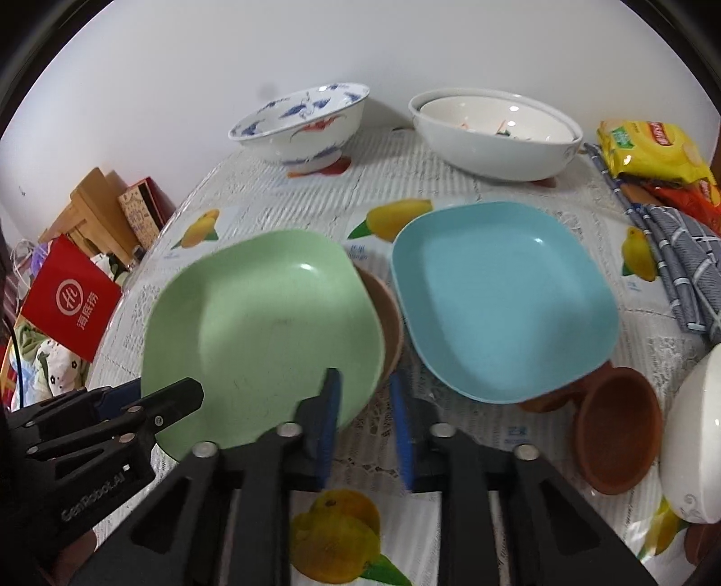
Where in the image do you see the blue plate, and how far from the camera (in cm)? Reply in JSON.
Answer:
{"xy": [501, 297], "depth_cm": 17.2}

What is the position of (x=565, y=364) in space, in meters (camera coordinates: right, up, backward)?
(0.120, -0.034, -0.134)

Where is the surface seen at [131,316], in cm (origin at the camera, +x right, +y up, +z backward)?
(-27.5, -1.0, -23.9)

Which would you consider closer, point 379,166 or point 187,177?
point 379,166

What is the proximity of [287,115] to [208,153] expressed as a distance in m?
0.23

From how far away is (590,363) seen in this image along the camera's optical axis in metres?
0.12

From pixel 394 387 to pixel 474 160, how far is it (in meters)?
0.22

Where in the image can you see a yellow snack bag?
[648, 148]

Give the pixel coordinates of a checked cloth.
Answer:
(681, 252)

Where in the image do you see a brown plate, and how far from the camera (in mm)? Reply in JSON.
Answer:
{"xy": [385, 315], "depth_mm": 150}

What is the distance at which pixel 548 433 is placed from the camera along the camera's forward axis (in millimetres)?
124

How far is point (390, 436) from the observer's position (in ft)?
0.47

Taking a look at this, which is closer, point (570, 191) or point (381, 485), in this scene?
point (381, 485)

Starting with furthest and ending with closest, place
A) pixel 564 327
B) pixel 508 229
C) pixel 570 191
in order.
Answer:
pixel 570 191
pixel 508 229
pixel 564 327

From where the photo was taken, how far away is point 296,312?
180mm

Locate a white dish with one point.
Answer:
(693, 437)

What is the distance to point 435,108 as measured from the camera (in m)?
0.27

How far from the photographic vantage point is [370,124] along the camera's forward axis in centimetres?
36.1

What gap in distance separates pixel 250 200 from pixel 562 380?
34.9 centimetres

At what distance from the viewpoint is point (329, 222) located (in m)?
0.24

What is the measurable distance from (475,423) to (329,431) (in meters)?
0.10

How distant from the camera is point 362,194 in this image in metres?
0.26

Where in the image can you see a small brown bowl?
(617, 423)
